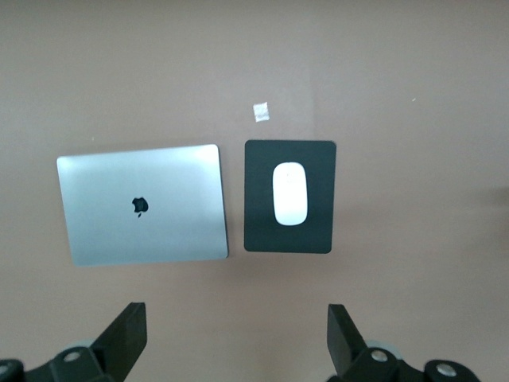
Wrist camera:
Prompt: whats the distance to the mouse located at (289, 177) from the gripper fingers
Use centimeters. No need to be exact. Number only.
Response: 41

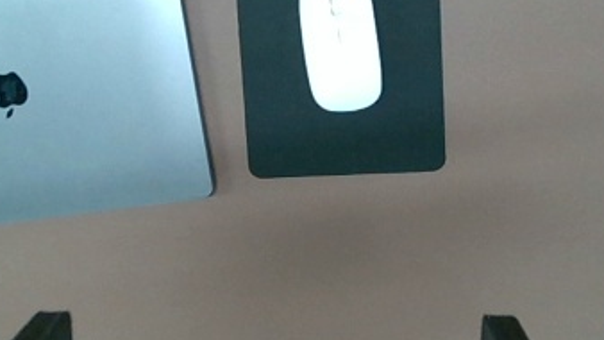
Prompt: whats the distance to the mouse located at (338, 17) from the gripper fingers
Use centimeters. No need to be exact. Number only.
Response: 40

